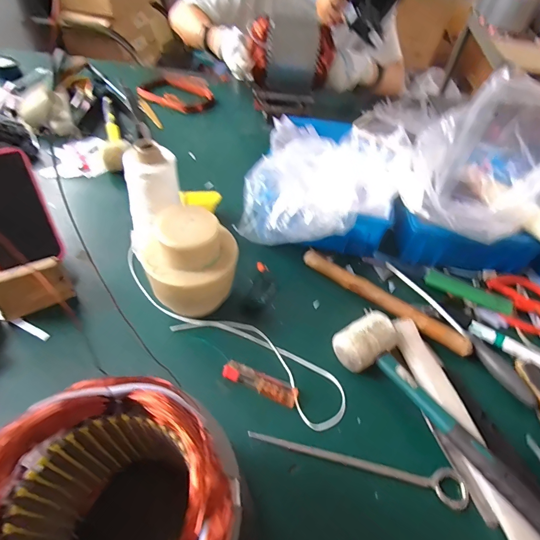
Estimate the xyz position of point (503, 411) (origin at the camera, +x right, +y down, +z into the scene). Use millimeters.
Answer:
(265, 160, 411)

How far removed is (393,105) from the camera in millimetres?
965

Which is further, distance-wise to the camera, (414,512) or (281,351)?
(281,351)

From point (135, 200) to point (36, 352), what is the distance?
0.720ft

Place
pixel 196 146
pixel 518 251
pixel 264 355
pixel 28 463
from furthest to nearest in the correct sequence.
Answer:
pixel 196 146, pixel 518 251, pixel 264 355, pixel 28 463

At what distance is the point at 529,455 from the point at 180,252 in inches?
16.71

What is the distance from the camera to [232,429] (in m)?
0.384

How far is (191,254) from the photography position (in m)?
0.402

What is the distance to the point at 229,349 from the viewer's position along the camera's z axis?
44.6 cm

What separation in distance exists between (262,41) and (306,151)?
0.373m

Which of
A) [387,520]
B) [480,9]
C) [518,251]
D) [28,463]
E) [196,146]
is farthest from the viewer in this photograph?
[480,9]

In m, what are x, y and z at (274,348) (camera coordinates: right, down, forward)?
(0.006, 0.098, 0.455)

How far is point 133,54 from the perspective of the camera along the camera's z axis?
4.856 ft

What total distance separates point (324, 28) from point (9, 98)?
69.6cm

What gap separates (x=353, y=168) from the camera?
57.8 cm

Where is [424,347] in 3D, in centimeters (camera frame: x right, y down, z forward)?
(19.1, 9.6, 45.0)

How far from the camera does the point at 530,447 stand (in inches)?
15.08

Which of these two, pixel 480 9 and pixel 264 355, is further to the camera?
pixel 480 9

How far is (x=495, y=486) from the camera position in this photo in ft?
1.107

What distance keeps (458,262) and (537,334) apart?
0.140 metres

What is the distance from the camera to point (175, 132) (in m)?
0.767

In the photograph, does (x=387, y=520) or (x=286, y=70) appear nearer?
(x=387, y=520)

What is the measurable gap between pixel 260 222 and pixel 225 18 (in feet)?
2.485
